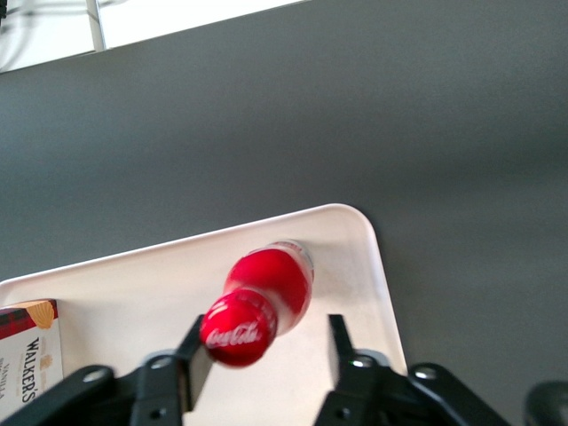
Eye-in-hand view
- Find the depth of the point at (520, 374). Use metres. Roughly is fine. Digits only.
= 0.29
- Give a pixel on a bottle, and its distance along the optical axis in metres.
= (266, 298), 0.14m
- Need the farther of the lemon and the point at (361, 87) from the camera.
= not visible
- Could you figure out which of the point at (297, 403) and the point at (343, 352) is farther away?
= point at (297, 403)
